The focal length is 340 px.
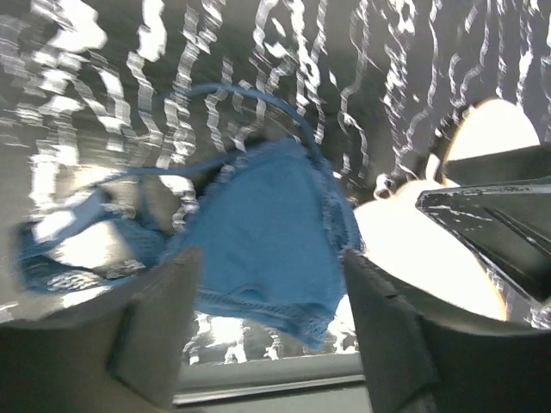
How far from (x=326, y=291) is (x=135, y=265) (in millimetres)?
167

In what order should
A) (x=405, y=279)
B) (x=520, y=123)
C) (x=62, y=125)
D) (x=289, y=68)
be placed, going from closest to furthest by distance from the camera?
(x=62, y=125), (x=289, y=68), (x=405, y=279), (x=520, y=123)

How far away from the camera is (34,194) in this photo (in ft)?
0.849

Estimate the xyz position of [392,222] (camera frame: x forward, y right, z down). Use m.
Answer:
(0.346, 0.119, 0.013)

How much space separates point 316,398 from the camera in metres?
0.368

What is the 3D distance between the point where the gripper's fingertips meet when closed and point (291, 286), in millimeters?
146

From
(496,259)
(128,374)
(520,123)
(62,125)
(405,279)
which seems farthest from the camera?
(520,123)

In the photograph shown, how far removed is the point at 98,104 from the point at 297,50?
0.591 feet

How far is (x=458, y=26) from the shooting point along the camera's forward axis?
0.367 metres

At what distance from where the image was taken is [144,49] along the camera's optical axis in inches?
10.64

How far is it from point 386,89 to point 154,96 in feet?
0.751

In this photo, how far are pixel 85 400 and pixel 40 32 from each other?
0.929 ft

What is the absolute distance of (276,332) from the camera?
34.4cm

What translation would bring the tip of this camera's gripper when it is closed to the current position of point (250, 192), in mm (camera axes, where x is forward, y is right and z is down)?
(118, -19, -33)

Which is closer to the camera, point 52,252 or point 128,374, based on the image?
point 128,374

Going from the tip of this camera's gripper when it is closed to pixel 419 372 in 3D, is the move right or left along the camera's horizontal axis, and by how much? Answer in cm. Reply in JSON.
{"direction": "right", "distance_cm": 3.3}

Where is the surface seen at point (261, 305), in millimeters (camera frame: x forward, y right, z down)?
(290, -13, 82)

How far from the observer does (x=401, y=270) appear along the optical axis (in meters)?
0.364

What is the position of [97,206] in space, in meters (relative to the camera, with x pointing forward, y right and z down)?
(0.274, -0.147, -0.003)

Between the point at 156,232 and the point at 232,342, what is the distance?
132 millimetres

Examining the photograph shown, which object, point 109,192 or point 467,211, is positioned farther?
point 109,192

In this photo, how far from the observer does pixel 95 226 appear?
10.87 inches

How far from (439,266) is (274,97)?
263 mm

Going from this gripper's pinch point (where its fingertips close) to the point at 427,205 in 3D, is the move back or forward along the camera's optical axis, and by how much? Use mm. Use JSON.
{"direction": "forward", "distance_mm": 40}

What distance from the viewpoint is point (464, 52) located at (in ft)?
1.229

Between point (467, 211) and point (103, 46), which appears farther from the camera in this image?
point (103, 46)

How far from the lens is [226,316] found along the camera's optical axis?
0.966ft
